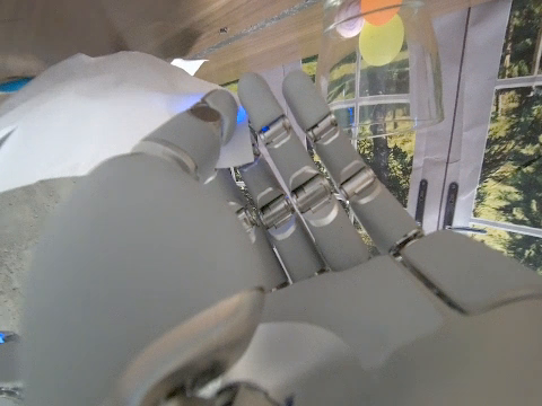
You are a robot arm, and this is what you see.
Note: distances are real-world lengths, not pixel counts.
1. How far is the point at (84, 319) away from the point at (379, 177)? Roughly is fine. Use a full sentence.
In the real scene, the point at (84, 319) and the point at (379, 177) are separated by 53 centimeters, point to point.
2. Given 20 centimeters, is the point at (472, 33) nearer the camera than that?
No
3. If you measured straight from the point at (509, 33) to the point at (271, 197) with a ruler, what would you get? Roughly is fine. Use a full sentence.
The vector from the point at (509, 33) to the point at (271, 197) has a length of 45 centimeters.
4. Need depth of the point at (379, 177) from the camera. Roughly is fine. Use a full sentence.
The point at (379, 177) is at a depth of 50 centimeters.
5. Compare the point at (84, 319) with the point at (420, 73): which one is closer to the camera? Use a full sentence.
Weighing the point at (84, 319) against the point at (420, 73) for camera distance, the nearer is the point at (84, 319).
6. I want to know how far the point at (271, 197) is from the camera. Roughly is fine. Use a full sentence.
The camera sees the point at (271, 197) at a depth of 12 centimeters.
